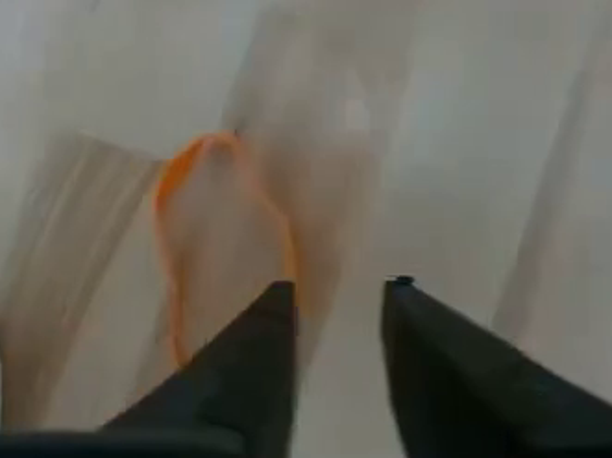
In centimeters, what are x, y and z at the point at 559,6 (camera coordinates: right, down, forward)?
(6.8, -6.0, 16.0)

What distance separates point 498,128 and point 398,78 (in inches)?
1.20

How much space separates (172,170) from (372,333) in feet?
0.23

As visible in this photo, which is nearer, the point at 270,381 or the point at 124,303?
the point at 270,381

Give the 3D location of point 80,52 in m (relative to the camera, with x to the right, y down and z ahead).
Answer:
(-0.060, -0.047, 0.155)

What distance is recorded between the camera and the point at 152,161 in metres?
0.16

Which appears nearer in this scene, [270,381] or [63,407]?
[270,381]

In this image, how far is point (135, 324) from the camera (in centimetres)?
16.4

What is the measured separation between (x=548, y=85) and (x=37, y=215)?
14.3cm

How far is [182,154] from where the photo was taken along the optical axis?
0.523 ft

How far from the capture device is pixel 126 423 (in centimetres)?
6.0

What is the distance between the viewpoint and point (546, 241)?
167mm

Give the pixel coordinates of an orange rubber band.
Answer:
(220, 235)

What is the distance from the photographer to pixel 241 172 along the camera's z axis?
161mm

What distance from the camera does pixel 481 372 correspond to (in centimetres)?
7.2

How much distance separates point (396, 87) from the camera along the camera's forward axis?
16.1 cm

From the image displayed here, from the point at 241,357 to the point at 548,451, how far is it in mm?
36

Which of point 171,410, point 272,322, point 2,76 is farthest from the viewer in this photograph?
point 2,76
